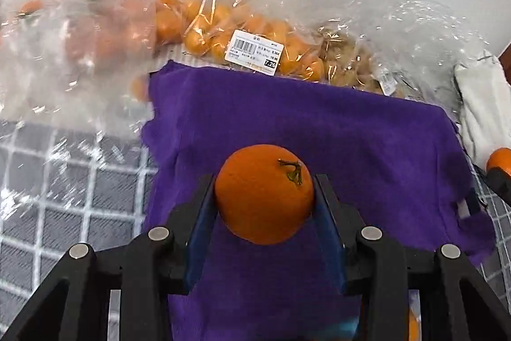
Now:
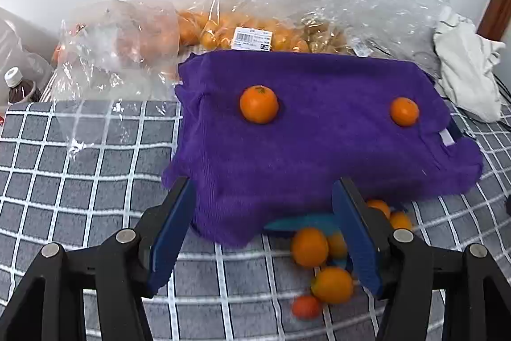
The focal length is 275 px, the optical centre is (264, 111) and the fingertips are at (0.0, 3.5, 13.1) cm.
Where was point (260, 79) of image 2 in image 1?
[260, 120]
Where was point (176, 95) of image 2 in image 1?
[142, 139]
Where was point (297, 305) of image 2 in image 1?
out of view
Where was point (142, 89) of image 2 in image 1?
[96, 113]
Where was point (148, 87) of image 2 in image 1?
[105, 110]
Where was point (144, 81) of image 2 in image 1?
[100, 99]
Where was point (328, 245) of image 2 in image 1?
out of view
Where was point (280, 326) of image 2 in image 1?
out of view
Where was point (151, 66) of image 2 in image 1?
[112, 75]
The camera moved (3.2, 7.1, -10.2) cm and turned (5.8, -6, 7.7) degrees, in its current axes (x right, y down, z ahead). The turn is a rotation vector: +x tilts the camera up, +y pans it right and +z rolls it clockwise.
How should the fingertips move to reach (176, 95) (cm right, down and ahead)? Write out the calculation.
In image 1: (142, 139)
Lens distortion: small
Corrected for the turn = (142, 139) rotated by (-5.8, 6, -7.7) degrees = (180, 180)
Shift in y = 180 - 95 = 85 px
Pixels from centre = 180 - 111 = 69 px
Depth = (focal length * move down - pixels from centre * move ahead) / shift = (275 * 7.1 - 69 * (-10.2)) / 85 = (1952.5 - (-703.8)) / 85 = 2656.3 / 85 = 31.3 cm
Right of the camera: about -10.3 cm
Down from the camera: about -1.9 cm
From the fingertips = (right, down, depth) - fingertips = (-10.3, -1.9, 31.3) - (0.0, 3.5, 13.1) = (-10.3, -5.4, 18.2) cm
Between the fingers? no
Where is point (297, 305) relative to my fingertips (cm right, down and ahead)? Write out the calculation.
In image 1: out of view, so can't triangulate
Depth: about 17.4 cm
Right of the camera: about 2.6 cm
Down from the camera: about 15.1 cm
From the fingertips = (right, down, depth) - fingertips = (2.6, 15.1, 17.4) - (0.0, 3.5, 13.1) = (2.6, 11.6, 4.3) cm
Between the fingers? no
